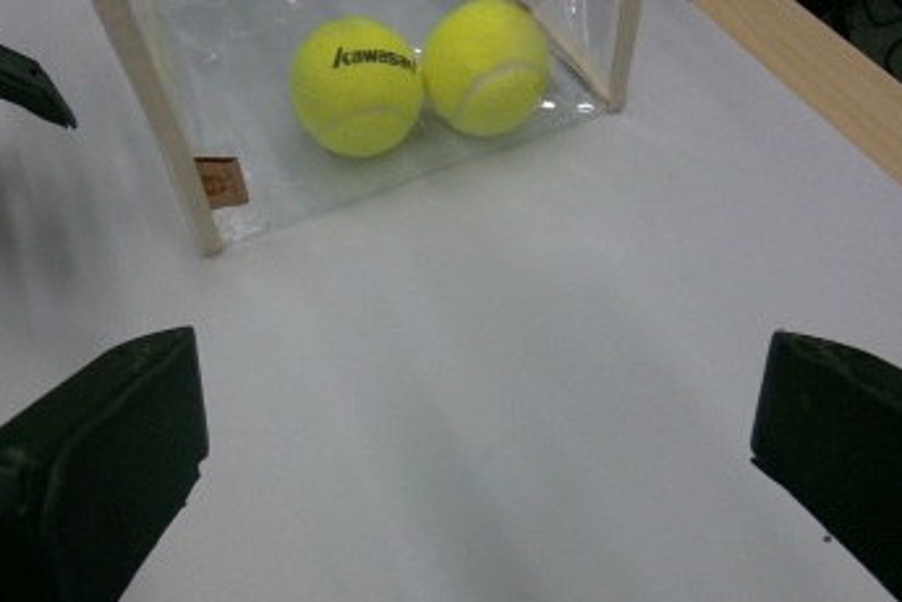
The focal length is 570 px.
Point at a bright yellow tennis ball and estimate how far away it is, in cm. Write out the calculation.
Location: (356, 85)
Endpoints: (297, 104), (417, 69)
Apparent size = sqrt((417 - 297)**2 + (104 - 69)**2) = 125 px
True size ~ 6.1 cm
Distance from the camera = focal length * true size / apparent size = 570 * 6.1 / 125 = 27.8 cm
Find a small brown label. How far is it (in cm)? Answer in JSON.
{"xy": [218, 168], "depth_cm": 24.2}
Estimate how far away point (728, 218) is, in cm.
29.4
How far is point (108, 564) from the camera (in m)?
0.06
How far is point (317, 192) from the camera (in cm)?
30.2
